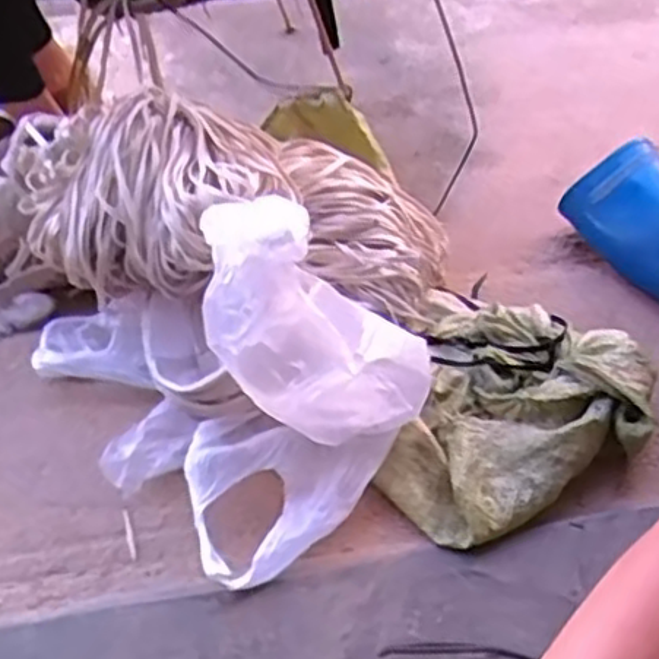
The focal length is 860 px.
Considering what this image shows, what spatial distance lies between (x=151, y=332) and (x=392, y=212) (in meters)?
0.326

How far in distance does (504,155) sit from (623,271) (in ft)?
0.903

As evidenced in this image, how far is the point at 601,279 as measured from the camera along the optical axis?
1.139 meters

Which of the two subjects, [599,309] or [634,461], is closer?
[634,461]

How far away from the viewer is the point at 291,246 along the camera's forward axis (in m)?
0.830

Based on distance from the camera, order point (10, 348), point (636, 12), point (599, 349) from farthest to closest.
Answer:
point (636, 12)
point (10, 348)
point (599, 349)

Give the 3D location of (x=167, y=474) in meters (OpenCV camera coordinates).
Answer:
(-0.183, 0.163, 0.970)

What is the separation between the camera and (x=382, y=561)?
0.909 metres

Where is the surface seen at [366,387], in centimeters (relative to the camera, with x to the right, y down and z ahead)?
(3.8, 6.1, 89.8)

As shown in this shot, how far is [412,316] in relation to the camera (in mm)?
1045

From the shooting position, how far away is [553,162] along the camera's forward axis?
1.303 metres

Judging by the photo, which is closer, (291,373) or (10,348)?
(291,373)

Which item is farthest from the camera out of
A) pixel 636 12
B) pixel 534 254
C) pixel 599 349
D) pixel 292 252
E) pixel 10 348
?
pixel 636 12

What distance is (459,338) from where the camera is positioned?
1.045 meters

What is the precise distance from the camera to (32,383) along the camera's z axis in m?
1.047

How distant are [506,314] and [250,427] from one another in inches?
13.21

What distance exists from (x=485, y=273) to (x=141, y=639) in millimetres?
642

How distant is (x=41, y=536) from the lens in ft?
3.094

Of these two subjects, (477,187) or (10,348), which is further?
(477,187)

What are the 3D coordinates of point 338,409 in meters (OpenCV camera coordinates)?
(0.009, 0.084, 0.898)

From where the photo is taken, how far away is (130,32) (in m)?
1.025

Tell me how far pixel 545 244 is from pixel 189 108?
0.532m

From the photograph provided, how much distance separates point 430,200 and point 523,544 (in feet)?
1.833
